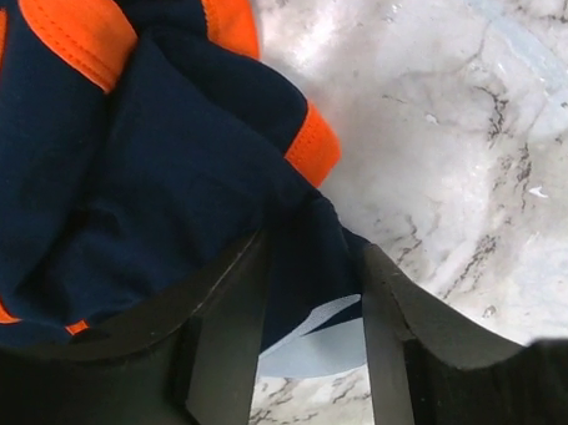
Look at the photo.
- If you measured straight from pixel (420, 323) to pixel (64, 99) with a ruler, what would you get?
- ~10.2 cm
- Pick the farther one: pixel (407, 310) or pixel (246, 296).
- Pixel (246, 296)
- Depth estimate for pixel (286, 195), please.
- ~14.5 cm
